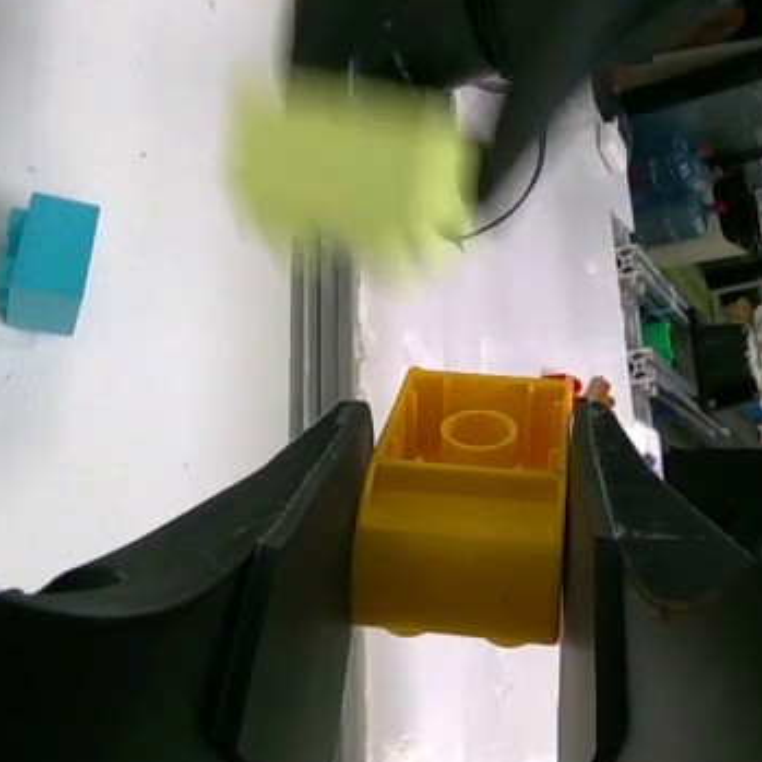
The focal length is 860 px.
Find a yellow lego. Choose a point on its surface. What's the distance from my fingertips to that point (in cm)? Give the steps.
Where the fingertips would meet: at (443, 427), depth ≈ 14.9 cm
Yellow lego: at (461, 518), depth ≈ 12.8 cm
Forward = object depth - fingertip depth = 12.8 - 14.9 = -2.1 cm
Right of the fingertips ≈ 0.4 cm
Down from the fingertips ≈ 1.1 cm
Straight-line distance = √(forward² + right² + down²) = √((-2.1)² + 0.4² + 1.1²) = 2.4 cm
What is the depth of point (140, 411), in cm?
30.2
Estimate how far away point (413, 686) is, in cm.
41.5
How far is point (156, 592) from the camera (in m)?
0.070
